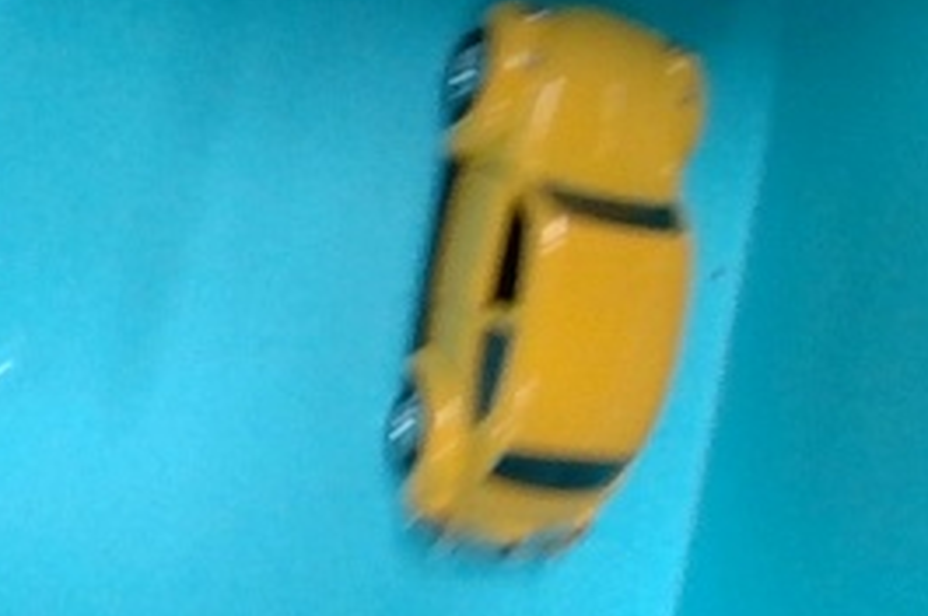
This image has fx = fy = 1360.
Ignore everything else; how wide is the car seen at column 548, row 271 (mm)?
51
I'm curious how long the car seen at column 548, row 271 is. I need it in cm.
10.8
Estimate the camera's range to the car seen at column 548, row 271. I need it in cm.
24.8
